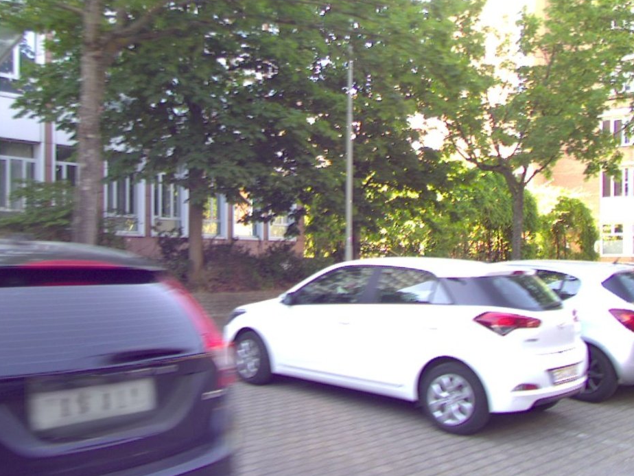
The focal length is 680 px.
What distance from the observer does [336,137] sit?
16898mm

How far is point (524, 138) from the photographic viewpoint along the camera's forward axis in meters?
17.9

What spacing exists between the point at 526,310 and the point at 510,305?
15 cm

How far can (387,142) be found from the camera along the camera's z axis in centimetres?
1925

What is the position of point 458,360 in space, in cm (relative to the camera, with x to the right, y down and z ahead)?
(121, 102, 607)

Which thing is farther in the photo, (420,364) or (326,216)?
(326,216)

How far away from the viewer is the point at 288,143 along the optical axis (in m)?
15.0

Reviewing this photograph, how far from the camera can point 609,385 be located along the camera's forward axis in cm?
761

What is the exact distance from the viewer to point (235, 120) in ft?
44.9

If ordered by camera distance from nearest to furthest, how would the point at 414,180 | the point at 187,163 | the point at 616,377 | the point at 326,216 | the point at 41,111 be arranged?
1. the point at 616,377
2. the point at 187,163
3. the point at 41,111
4. the point at 414,180
5. the point at 326,216

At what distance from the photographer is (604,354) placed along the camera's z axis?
7677 mm

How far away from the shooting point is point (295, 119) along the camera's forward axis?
1386 cm

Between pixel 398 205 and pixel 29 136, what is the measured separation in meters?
12.3

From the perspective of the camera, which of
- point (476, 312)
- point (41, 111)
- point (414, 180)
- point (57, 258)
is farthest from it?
point (414, 180)

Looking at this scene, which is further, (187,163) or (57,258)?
(187,163)

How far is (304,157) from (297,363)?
26.3ft

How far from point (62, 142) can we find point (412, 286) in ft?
57.8

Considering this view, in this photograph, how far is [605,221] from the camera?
48.4 m

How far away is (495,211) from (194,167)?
21783mm

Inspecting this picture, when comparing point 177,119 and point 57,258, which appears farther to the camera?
point 177,119

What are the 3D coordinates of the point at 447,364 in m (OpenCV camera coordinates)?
(1.11, 1.06, 6.11)

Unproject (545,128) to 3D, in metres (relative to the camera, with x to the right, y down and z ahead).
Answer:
(4.79, -2.24, 15.38)

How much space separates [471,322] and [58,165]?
21919 mm
